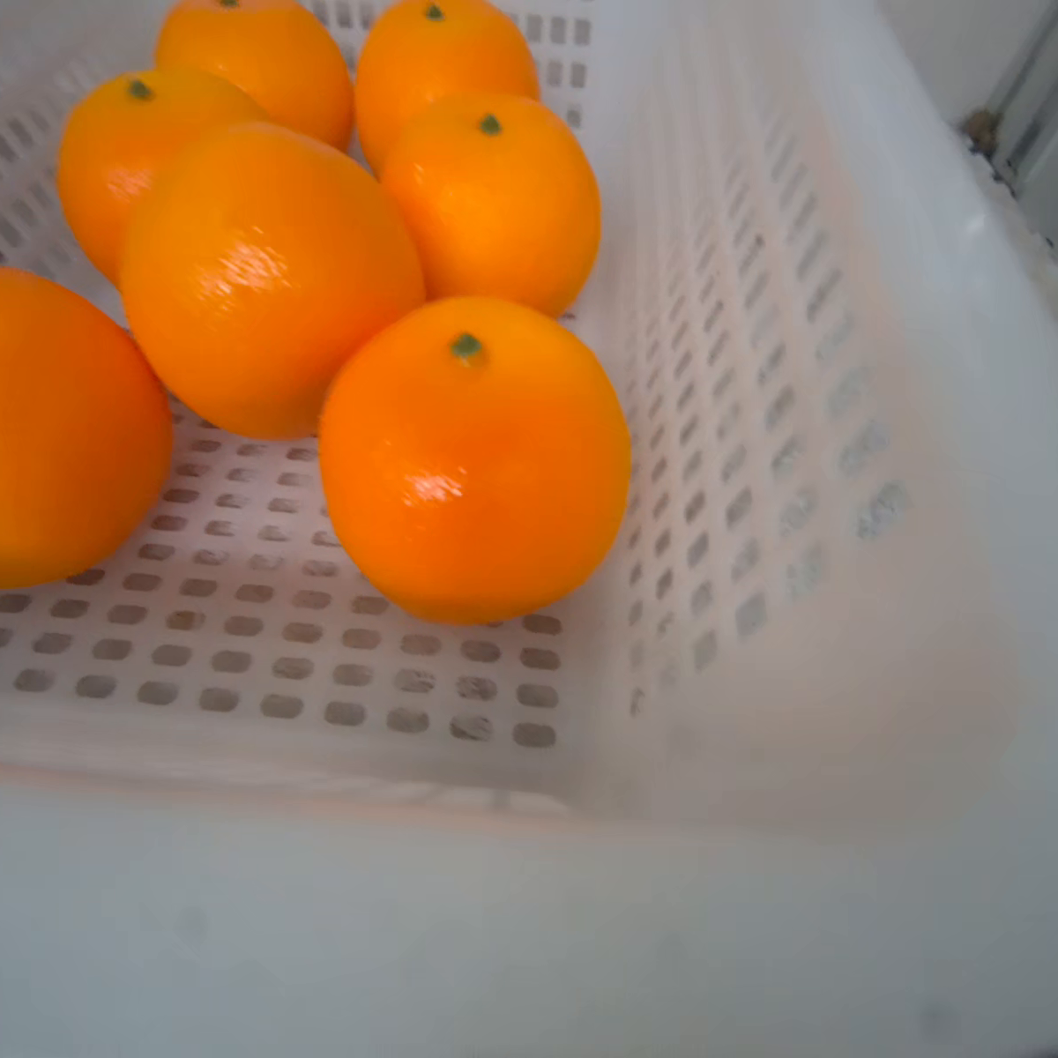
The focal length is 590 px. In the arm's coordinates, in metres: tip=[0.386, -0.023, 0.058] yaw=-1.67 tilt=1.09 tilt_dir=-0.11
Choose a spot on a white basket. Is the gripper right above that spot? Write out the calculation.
White basket: pixel (136, 853)
Spot straight below the gripper: (510, 931)
Gap right in the image ≈ -0.030 m
Gap up in the image ≈ -0.006 m (measured in the arm's xy plane; from this camera angle, the point appears above the landing spot)
Image right, in the arm's axes = (cos(yaw), sin(yaw)) = (cos(-1.67), sin(-1.67)) = (-0.099, -0.995)
Image up, in the arm's axes = (-sin(yaw), cos(yaw)) = (0.995, -0.099)
Move = gap right · image right + gap up · image up = -0.030 · (-0.099, -0.995) + (-0.006) · (0.995, -0.099) = (-0.003, 0.030) m
Goal = tip + move = (0.386, -0.023) + (-0.003, 0.030) = (0.383, 0.007) m
Distance to move = √((-0.003)² + 0.030²) = 0.030 m
Lined up (within 0.02 m)? 0.030 ≥ 0.02, so no
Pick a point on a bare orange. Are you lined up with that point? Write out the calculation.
Bare orange: pixel (442, 49)
Spot straight below the gripper: (510, 931)
Gap right in the image ≈ -0.029 m
Gap up in the image ≈ 0.245 m
Image right, in the arm's axes = (cos(yaw), sin(yaw)) = (cos(-1.67), sin(-1.67)) = (-0.099, -0.995)
Image up, in the arm's axes = (-sin(yaw), cos(yaw)) = (0.995, -0.099)
Move = gap right · image right + gap up · image up = -0.029 · (-0.099, -0.995) + 0.245 · (0.995, -0.099) = (0.247, 0.005) m
Goal = tip + move = (0.386, -0.023) + (0.247, 0.005) = (0.633, -0.018) m
Distance to move = √(0.247² + 0.005²) = 0.247 m
Lined up (within 0.02 m)? 0.247 ≥ 0.02, so no
